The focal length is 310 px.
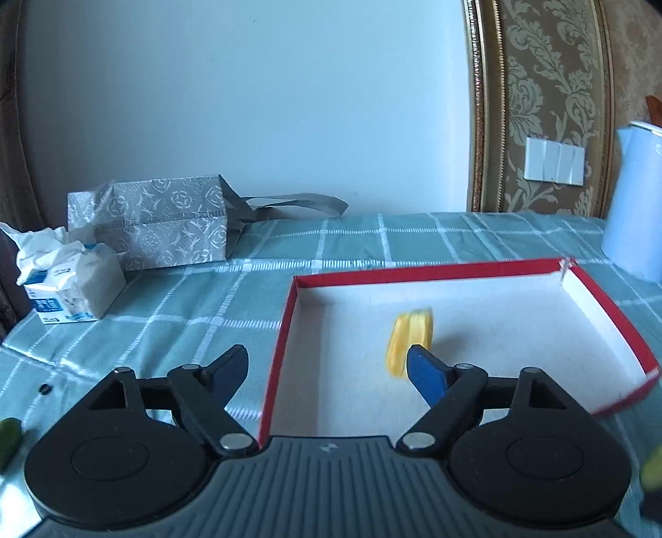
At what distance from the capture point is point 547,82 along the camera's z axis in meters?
0.430

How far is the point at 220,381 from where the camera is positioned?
10.6 cm

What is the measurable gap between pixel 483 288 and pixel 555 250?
20.2cm

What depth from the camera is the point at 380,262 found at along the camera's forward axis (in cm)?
37.9

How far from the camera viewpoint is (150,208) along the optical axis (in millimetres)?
377

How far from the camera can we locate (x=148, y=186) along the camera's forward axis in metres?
0.361

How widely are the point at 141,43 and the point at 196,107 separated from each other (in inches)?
9.91

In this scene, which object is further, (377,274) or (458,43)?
(458,43)

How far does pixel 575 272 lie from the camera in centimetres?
27.1

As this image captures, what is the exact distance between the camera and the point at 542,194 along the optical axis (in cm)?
54.7

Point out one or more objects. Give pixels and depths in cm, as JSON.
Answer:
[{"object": "red tray", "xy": [278, 352], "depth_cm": 21.8}, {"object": "tissue pack", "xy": [70, 280], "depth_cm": 27.2}, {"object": "silver gift bag", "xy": [166, 222], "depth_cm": 39.0}]

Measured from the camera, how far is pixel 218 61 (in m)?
0.527

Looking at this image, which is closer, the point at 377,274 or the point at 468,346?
the point at 468,346

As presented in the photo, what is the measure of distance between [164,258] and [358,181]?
0.421m

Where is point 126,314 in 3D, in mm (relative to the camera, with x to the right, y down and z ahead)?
(-248, 54, 317)

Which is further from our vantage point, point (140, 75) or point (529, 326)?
point (140, 75)

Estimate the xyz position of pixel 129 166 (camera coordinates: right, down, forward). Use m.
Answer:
(-0.510, -0.264, 0.640)

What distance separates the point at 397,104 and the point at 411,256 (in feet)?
1.172
